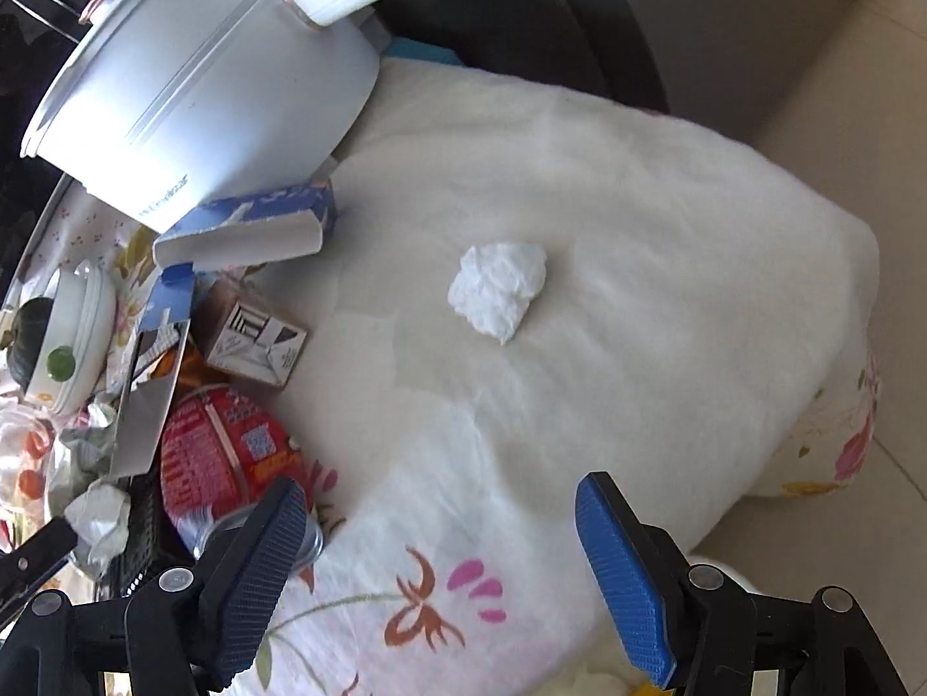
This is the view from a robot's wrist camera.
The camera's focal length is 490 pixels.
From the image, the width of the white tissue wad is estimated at 3cm.
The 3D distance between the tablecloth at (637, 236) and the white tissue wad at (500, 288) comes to 5cm.
